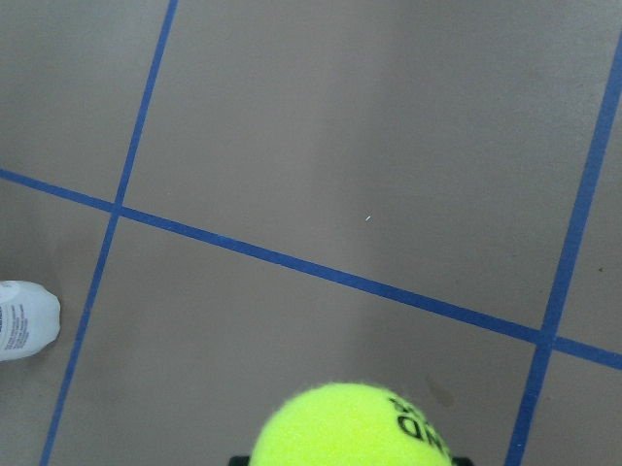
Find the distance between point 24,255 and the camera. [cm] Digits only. 48.2
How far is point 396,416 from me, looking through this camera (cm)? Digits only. 12.3
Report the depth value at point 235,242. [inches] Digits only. 15.8
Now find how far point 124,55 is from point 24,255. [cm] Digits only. 23.9
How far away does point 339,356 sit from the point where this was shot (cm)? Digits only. 36.0
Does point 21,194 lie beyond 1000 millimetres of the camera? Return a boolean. False
